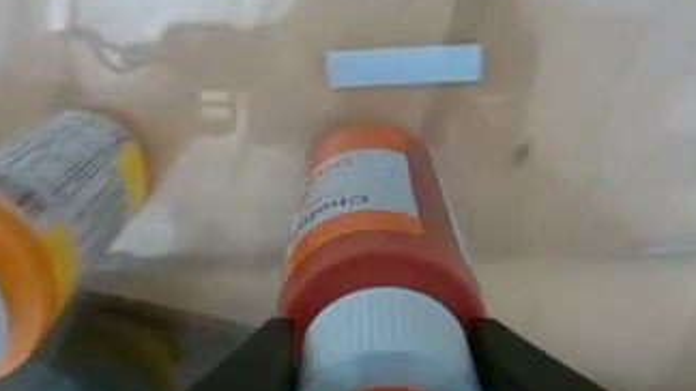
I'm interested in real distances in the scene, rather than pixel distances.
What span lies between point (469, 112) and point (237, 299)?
8.4 centimetres

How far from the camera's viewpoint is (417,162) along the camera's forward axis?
157mm

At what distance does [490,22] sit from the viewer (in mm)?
178

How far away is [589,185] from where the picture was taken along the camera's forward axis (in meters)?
0.193

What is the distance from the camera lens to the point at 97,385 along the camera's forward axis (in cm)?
17.1

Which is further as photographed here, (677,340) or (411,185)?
(677,340)

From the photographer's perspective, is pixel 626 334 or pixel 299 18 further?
pixel 626 334

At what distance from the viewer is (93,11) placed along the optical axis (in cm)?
17.4

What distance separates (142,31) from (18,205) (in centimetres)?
7.1

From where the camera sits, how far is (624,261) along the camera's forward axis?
20.1cm

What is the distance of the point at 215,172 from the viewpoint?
188 mm

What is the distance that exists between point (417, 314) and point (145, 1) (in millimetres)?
118

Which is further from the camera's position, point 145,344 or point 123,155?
point 145,344

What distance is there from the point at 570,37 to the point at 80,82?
0.126 meters

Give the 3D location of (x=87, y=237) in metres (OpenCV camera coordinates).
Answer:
(-0.052, 0.008, 0.136)

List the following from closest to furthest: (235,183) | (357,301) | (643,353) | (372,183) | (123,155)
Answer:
1. (357,301)
2. (372,183)
3. (123,155)
4. (235,183)
5. (643,353)

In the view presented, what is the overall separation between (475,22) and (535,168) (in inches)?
1.68

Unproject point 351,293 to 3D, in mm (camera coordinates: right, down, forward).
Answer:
(0, 14, 102)

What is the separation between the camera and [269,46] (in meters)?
0.178

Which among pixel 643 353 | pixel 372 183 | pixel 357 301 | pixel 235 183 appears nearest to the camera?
pixel 357 301

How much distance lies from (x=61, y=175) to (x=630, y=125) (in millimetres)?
142

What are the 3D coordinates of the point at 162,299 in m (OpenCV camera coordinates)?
(-0.055, 0.031, 0.200)

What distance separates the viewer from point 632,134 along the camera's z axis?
0.189 meters
